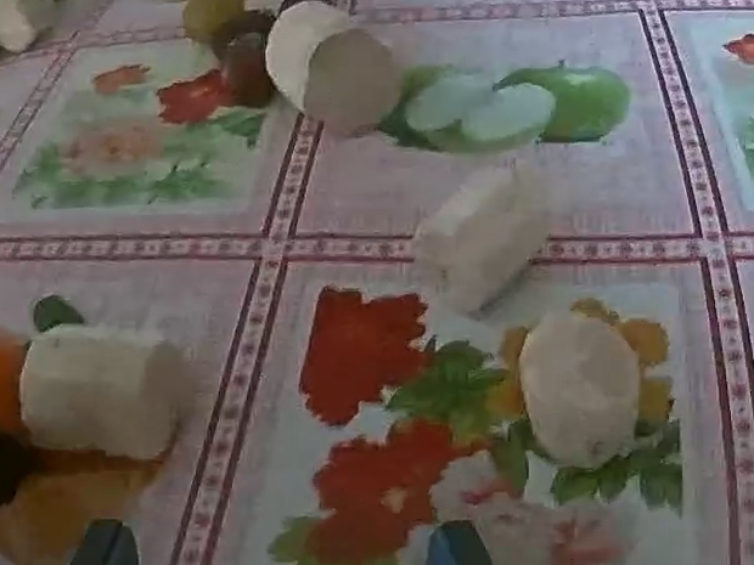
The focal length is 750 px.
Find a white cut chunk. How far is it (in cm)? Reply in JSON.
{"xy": [99, 388], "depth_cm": 16.7}
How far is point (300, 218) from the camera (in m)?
0.21
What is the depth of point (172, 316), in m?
0.20
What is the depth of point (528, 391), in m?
0.15
